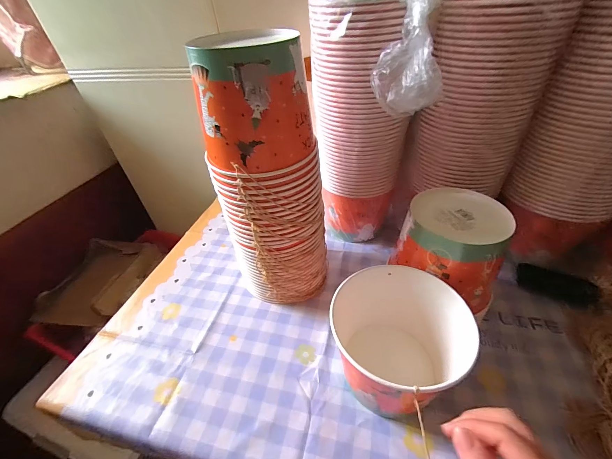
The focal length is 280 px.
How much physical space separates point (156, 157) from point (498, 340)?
113.0 cm

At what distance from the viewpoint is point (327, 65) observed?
16.19 inches

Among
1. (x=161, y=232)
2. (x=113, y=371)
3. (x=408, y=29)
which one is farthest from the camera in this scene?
(x=161, y=232)

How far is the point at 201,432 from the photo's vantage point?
1.197ft

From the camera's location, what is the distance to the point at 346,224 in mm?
603

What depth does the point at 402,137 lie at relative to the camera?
0.473 metres

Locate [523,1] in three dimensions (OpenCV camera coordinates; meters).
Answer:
(0.242, -0.254, 0.309)

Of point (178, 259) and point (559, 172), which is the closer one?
point (559, 172)

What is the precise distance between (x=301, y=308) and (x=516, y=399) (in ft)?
1.091

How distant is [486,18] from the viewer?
13.17 inches

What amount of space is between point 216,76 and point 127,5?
991 mm

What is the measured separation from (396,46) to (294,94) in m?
0.147

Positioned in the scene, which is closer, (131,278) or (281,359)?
(281,359)

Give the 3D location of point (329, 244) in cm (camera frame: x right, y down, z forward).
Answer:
(5.5, 3.4, 63.6)

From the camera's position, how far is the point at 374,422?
1.193ft

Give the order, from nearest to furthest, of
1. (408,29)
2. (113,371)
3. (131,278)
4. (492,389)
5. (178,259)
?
(408,29) < (492,389) < (113,371) < (178,259) < (131,278)

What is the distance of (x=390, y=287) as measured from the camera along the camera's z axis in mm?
398

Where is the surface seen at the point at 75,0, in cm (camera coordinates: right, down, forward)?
(-65.9, -65.7, 79.5)

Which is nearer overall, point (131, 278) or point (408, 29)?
point (408, 29)

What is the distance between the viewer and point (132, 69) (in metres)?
0.975

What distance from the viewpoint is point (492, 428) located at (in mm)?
222

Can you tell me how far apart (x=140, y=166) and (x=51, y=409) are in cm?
80.9

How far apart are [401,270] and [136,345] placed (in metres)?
0.455
